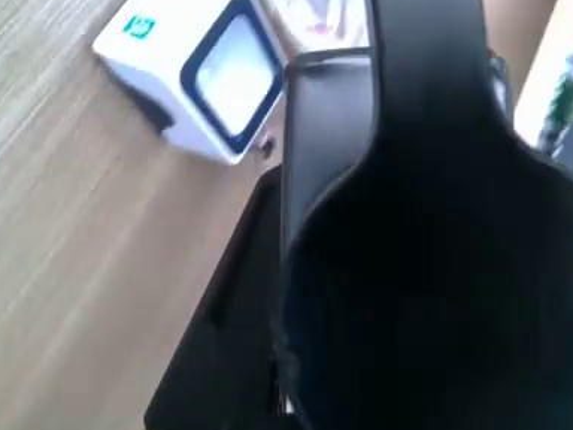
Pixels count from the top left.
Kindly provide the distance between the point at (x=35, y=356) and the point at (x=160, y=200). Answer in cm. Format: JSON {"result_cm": 14.7}
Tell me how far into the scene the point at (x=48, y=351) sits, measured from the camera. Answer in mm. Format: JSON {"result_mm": 376}
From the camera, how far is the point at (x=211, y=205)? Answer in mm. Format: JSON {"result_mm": 494}
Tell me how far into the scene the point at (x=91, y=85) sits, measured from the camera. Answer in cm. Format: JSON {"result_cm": 31.6}
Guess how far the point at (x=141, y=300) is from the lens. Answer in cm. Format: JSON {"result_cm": 45.2}
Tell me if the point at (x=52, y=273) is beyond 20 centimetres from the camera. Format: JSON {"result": true}
